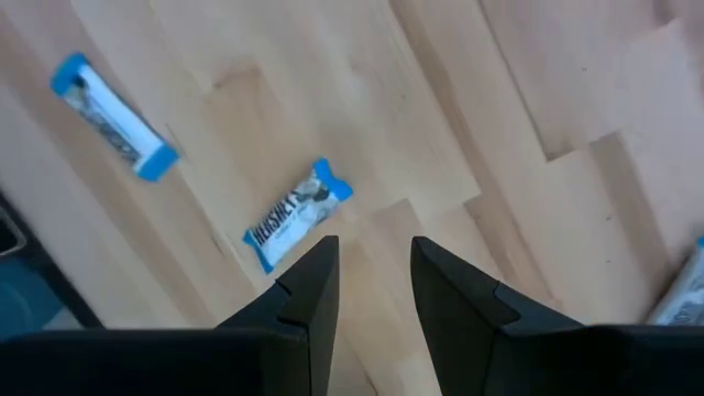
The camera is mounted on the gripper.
**depth of the spot at pixel (x=385, y=105)
Report lengths in centimetres. Round it. Reply in plain English.**
The spot at pixel (x=385, y=105) is at a depth of 23 cm.

**depth of the bar @ (x=296, y=226)
Report lengths in centimetres. Round it. Reply in plain English.**
The bar @ (x=296, y=226) is at a depth of 24 cm.

**depth of the spot at pixel (x=250, y=243)
Report lengths in centimetres. Round it. Reply in plain English.**
The spot at pixel (x=250, y=243) is at a depth of 26 cm.

**depth of the spot at pixel (x=58, y=78)
Report lengths in centimetres. Round it. Reply in plain English.**
The spot at pixel (x=58, y=78) is at a depth of 24 cm.

